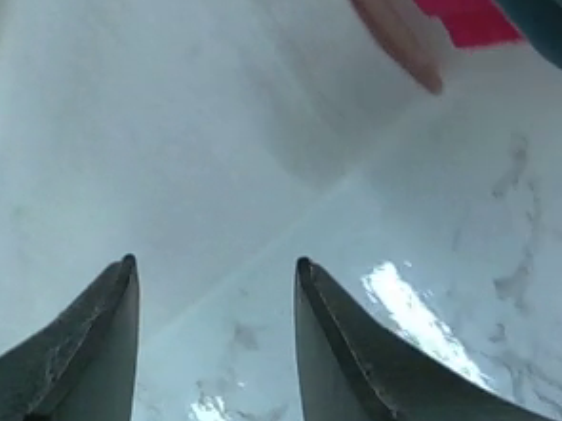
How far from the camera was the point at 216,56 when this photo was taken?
0.210 metres

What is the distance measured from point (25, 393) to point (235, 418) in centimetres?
15.4

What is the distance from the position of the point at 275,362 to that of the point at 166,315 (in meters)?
0.039

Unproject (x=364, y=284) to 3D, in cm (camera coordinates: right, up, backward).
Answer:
(2.2, -2.0, -20.4)

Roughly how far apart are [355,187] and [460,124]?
0.032 m

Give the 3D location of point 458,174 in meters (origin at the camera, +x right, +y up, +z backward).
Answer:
(0.044, 0.009, -0.188)

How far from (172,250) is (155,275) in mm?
11

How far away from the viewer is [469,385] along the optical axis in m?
0.091

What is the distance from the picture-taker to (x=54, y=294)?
0.833 ft

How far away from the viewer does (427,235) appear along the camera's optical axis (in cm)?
19.4

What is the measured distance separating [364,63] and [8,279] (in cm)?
15.1

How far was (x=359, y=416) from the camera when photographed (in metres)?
0.082

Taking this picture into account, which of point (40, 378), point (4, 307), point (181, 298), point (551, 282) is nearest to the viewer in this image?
point (40, 378)

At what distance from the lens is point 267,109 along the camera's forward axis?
0.678 ft

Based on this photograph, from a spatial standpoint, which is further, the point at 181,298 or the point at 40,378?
the point at 181,298

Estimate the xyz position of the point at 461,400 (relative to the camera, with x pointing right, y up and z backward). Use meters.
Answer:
(0.020, -0.021, -0.084)

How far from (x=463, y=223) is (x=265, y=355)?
0.233 feet

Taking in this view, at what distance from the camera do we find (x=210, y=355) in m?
0.230

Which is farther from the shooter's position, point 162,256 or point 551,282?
point 162,256

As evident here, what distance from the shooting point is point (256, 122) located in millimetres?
209

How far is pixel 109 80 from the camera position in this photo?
0.228 m

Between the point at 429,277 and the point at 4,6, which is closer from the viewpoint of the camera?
the point at 429,277

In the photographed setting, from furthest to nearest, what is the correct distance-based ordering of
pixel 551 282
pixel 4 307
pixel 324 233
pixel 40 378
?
pixel 4 307
pixel 324 233
pixel 551 282
pixel 40 378
